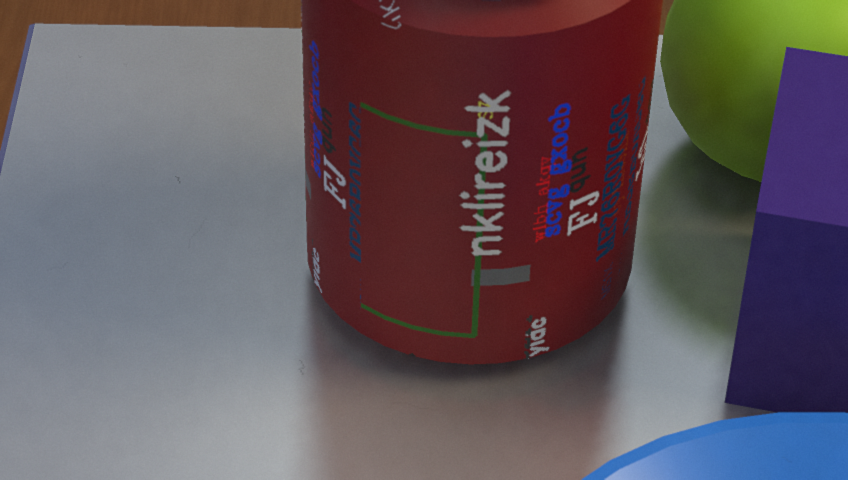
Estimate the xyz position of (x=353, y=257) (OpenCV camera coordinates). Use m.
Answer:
(-0.015, 0.004, 0.471)

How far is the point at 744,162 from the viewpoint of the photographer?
0.513m

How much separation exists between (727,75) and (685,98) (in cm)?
1.6

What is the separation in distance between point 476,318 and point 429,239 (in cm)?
2.4

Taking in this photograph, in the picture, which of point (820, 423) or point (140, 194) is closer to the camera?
point (820, 423)

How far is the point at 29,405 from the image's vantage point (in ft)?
1.558

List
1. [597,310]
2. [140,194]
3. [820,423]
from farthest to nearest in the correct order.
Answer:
1. [140,194]
2. [597,310]
3. [820,423]

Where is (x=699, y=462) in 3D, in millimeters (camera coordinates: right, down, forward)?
(56, 46, 440)

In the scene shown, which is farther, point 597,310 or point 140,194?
point 140,194

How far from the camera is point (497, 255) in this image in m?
0.457

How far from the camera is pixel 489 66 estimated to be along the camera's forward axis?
42.2 centimetres

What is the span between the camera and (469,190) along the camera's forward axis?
44.4 centimetres

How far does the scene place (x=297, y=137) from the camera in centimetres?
54.5

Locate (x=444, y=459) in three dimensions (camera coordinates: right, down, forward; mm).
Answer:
(4, 48, 466)

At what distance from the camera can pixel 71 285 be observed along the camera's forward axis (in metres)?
0.503

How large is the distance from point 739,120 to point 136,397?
0.505ft

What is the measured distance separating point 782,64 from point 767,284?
6.5 cm

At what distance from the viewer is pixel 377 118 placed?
439 millimetres

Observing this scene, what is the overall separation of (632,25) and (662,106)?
4.97 inches

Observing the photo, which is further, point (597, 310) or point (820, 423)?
point (597, 310)

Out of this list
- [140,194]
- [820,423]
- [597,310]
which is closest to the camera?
[820,423]

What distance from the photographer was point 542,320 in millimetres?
474

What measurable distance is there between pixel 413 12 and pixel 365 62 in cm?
1.8
